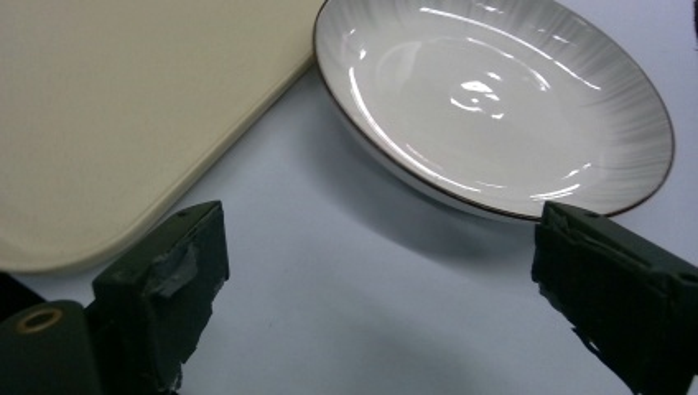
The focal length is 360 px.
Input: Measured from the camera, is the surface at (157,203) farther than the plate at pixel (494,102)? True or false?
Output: false
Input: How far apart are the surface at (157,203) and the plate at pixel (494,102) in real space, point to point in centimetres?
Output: About 18.0cm.
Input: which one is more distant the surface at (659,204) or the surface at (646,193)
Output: The surface at (659,204) is the farther one.
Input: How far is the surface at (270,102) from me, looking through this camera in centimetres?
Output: Looks like 17.7cm.
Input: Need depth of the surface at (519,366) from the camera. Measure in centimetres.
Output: 13.6cm or so.
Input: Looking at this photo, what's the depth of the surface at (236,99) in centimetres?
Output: The surface at (236,99) sits about 17.8cm away.
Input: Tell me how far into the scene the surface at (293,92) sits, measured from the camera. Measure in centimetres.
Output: 18.7cm, roughly.
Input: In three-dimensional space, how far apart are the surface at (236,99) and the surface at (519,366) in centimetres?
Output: They're about 17.1cm apart.
